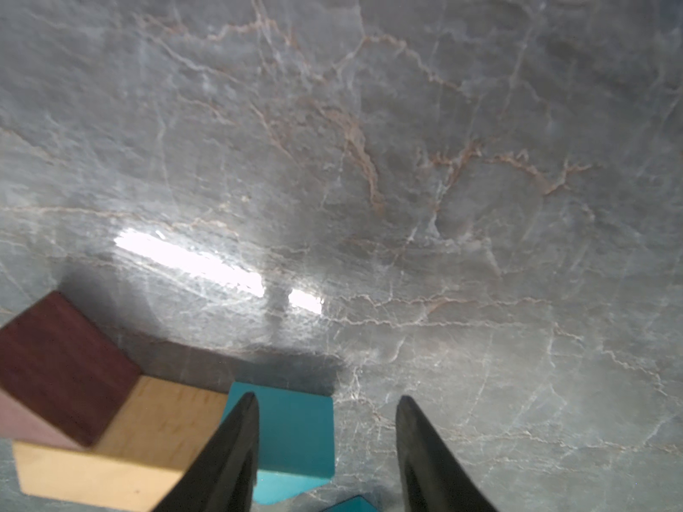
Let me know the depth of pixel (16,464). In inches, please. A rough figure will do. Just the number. 3
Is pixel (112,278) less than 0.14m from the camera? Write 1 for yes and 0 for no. 1
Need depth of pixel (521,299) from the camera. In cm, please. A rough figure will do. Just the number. 11
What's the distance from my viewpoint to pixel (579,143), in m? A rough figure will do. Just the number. 0.09
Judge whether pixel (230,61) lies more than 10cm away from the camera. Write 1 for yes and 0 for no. 0
